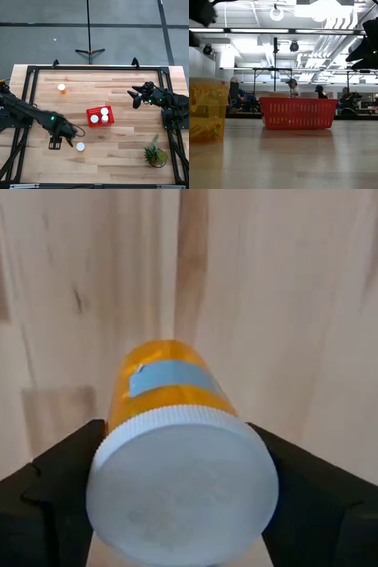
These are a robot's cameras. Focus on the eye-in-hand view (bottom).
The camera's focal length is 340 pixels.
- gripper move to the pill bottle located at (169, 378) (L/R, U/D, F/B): 0.3 centimetres to the left; 2.4 centimetres up; 0.8 centimetres back
